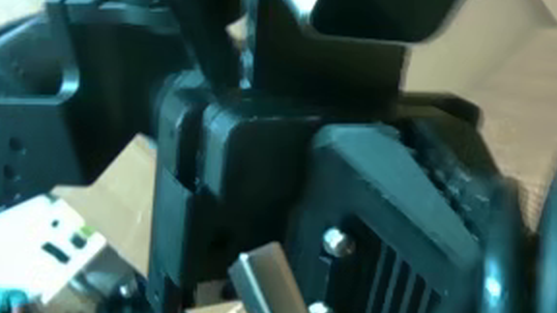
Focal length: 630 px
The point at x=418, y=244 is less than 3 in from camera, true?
No
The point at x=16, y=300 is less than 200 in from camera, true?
Yes
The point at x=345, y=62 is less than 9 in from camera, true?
Yes
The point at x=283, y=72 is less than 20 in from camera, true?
Yes
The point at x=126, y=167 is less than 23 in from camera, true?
No
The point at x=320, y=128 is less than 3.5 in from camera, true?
No
